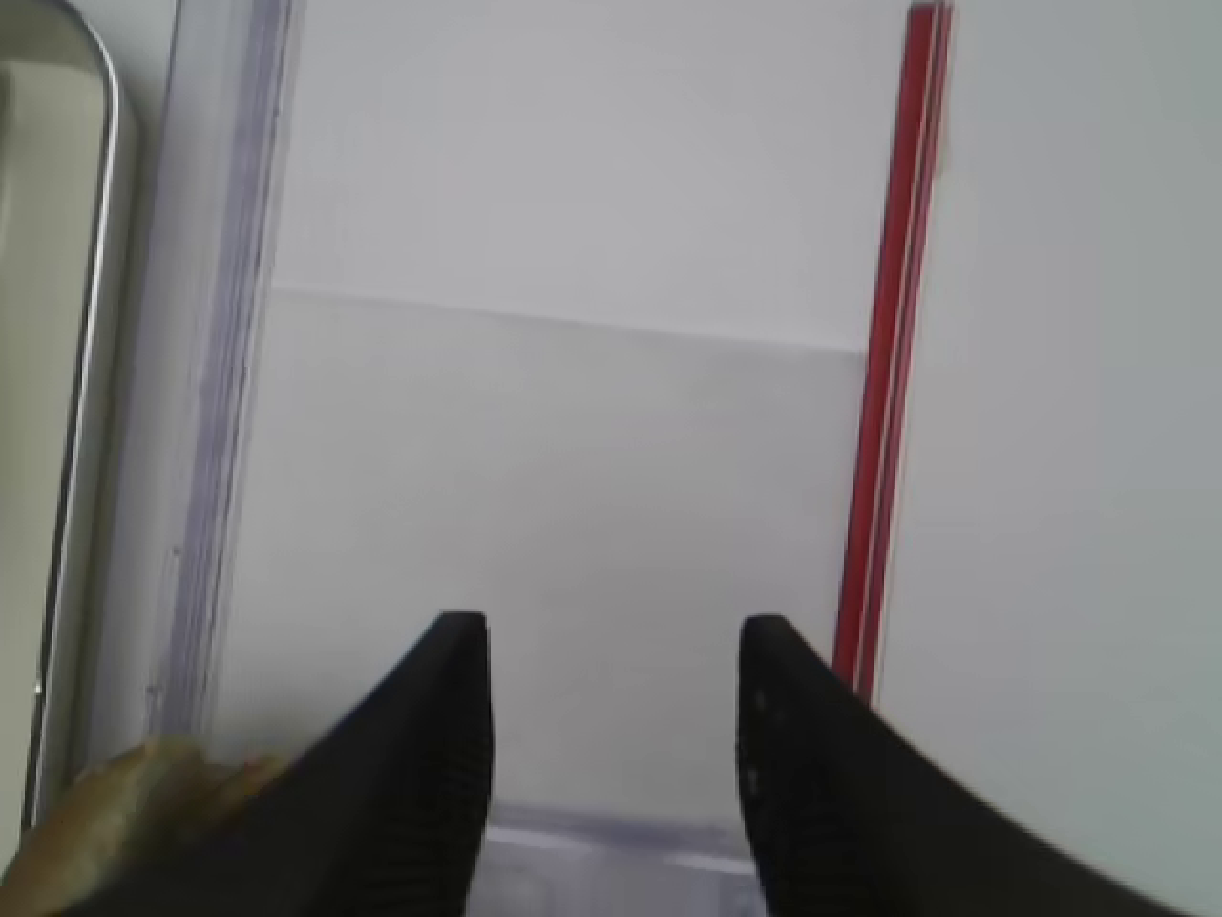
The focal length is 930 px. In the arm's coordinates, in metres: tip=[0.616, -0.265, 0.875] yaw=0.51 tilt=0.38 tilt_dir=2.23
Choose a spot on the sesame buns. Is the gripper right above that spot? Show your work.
Sesame buns: at (134, 805)
Spot straight below the gripper: (637, 530)
Gap right in the image ≈ -0.086 m
Gap up in the image ≈ -0.040 m
Image right, in the arm's axes = (cos(yaw), sin(yaw)) = (cos(0.51), sin(0.51)) = (0.873, 0.488)
Image up, in the arm's axes = (-sin(yaw), cos(yaw)) = (-0.488, 0.873)
Move = gap right × image right + gap up × image up = -0.086 × (0.873, 0.488) + (-0.040) × (-0.488, 0.873) = (-0.056, -0.077) m
New position = tip + move = (0.616, -0.265) + (-0.056, -0.077) = (0.560, -0.342) m
Length of the move = √((-0.056)² + (-0.077)²) = 0.095 m
Lined up (within 0.02 m)? 0.095 ≥ 0.02, so no
